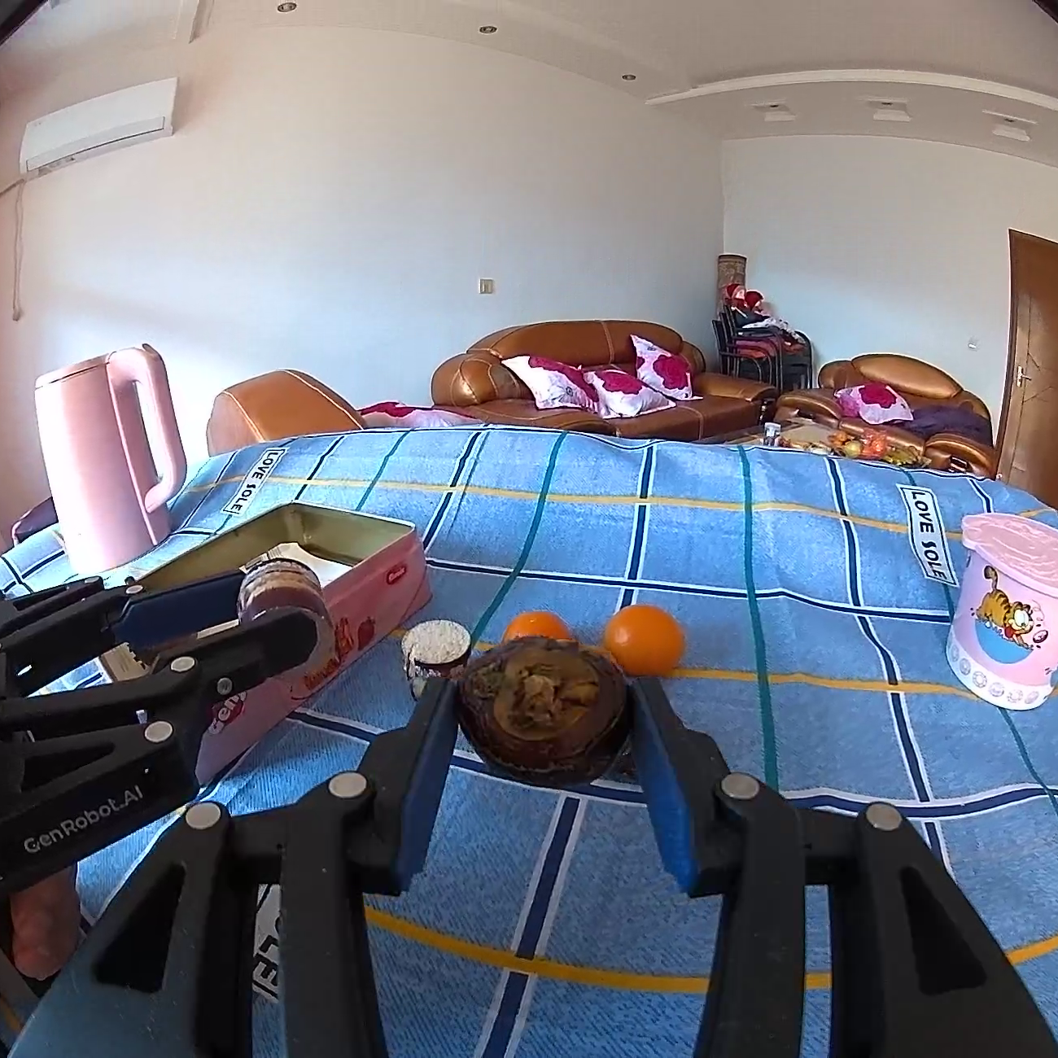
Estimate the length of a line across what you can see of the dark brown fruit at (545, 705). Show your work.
Real size: about 3.4 cm
Endpoints: (532, 784), (556, 640)
Size in the image = sqrt((556 - 532)^2 + (784 - 640)^2) = 146 px
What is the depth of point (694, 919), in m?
0.13
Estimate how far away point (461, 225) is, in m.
2.29
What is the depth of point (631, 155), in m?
2.73
